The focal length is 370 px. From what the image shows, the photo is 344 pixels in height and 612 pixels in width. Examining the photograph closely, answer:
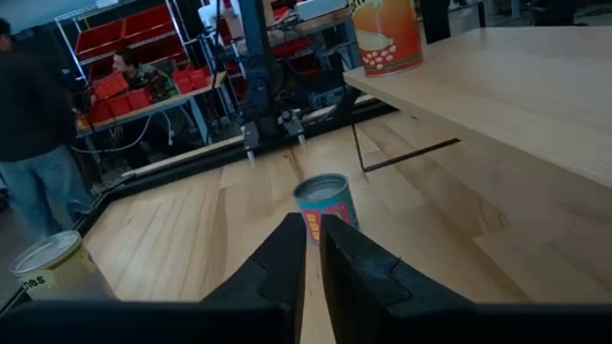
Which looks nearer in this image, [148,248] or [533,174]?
[533,174]

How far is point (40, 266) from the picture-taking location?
1.125ft

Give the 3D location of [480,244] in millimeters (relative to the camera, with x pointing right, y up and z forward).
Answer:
(164, -69, 358)

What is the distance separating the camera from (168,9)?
11.170 feet

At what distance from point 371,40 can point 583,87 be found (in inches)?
8.62

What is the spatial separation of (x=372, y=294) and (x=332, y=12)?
9.339 ft

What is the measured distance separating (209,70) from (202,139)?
1.884 feet

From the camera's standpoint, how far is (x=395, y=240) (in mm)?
399

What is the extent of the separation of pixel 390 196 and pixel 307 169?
0.623ft

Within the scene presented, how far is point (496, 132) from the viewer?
0.218 meters

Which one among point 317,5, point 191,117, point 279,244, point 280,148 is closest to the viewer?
point 279,244

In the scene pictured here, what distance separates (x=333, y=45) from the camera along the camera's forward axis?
295.8 cm

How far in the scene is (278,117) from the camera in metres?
0.763

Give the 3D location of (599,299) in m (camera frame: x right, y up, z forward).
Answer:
(0.209, -0.091, 0.275)

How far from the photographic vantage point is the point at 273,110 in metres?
0.746

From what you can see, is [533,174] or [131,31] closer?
[533,174]

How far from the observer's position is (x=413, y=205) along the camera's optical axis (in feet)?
1.471

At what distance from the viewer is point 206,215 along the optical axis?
0.581 m

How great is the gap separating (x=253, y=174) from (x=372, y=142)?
222 millimetres

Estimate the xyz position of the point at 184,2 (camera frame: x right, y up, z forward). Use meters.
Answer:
(-1.177, 1.637, 3.507)

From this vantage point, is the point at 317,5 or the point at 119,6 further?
the point at 119,6

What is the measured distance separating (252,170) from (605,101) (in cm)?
55.9

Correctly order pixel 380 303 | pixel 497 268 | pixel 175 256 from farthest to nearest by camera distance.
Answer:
pixel 175 256 > pixel 497 268 > pixel 380 303
